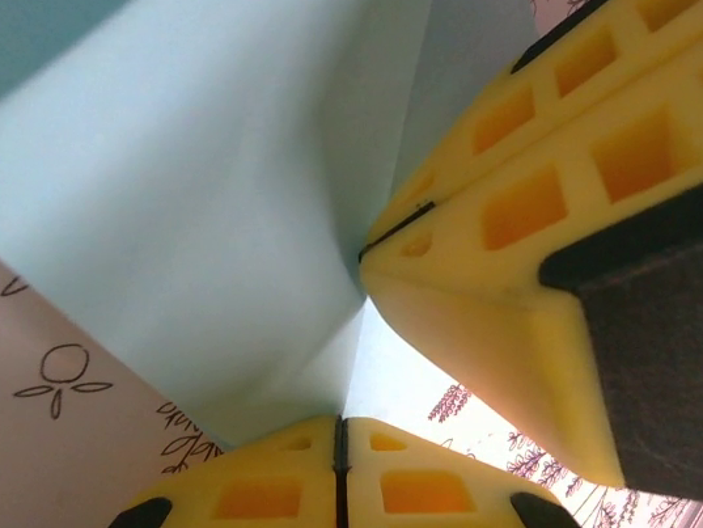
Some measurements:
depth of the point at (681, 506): 20 centimeters.
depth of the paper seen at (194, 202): 7 centimeters.
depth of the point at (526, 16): 10 centimeters.
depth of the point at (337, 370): 9 centimeters.
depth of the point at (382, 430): 8 centimeters.
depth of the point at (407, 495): 7 centimeters.
